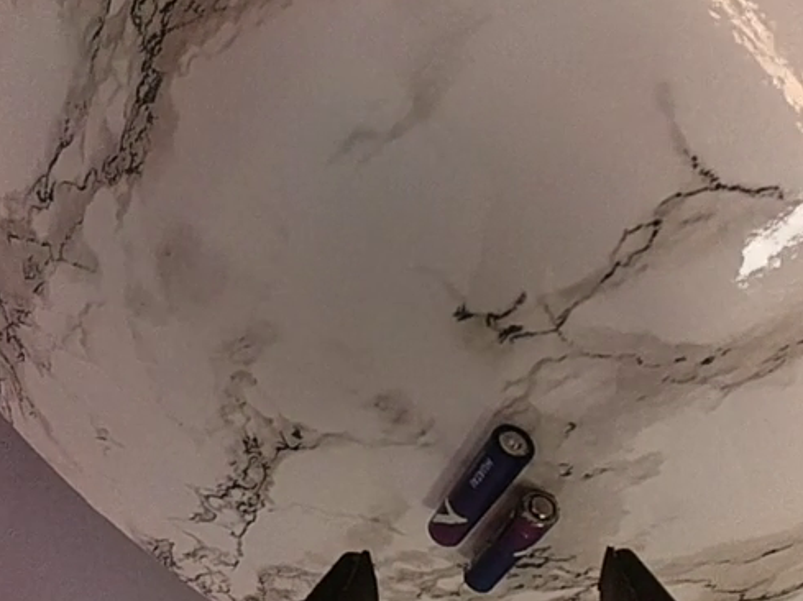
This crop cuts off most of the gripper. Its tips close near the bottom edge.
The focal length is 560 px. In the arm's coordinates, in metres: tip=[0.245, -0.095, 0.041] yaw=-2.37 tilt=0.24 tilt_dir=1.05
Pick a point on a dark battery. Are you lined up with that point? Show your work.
Dark battery: at (506, 452)
Going straight down, the gripper lands at: (516, 475)
Offset right in the image ≈ -0.002 m
Offset up in the image ≈ 0.006 m
Image right, in the arm's axes = (cos(yaw), sin(yaw)) = (cos(-2.37), sin(-2.37)) = (-0.717, -0.697)
Image up, in the arm's axes = (-sin(yaw), cos(yaw)) = (0.697, -0.717)
Move = offset right * image right + offset up * image up = -0.002 * (-0.717, -0.697) + 0.006 * (0.697, -0.717) = (0.006, -0.003) m
Target = tip + move = (0.245, -0.095) + (0.006, -0.003) = (0.251, -0.098) m
Length of the move = sqrt(0.006^2 + (-0.003)^2) = 0.007 m
Lined up (within 0.02 m)? 0.007 < 0.02, so yes
